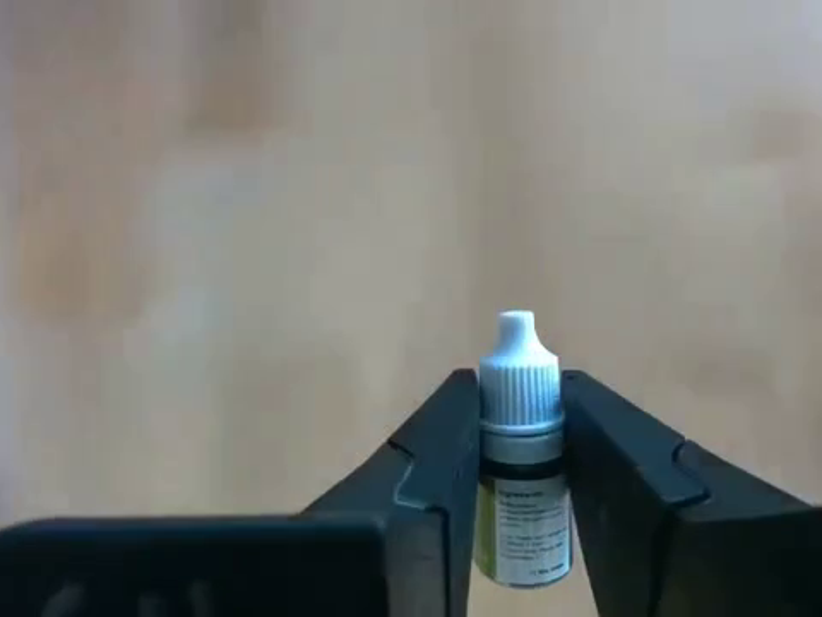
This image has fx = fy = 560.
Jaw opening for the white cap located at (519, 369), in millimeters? Roughly 14 mm.
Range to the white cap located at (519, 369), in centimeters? Roughly 9.3 cm.
